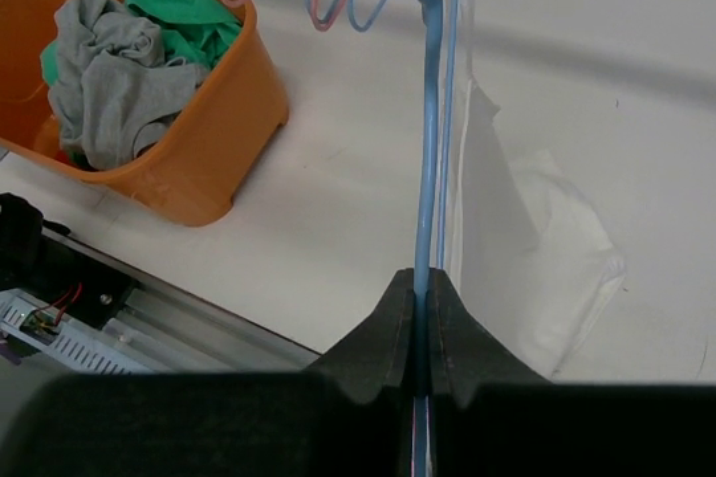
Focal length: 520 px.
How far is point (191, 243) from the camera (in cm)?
64.8
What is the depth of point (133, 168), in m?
0.495
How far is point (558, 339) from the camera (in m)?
0.527
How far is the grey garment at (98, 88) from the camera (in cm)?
58.9
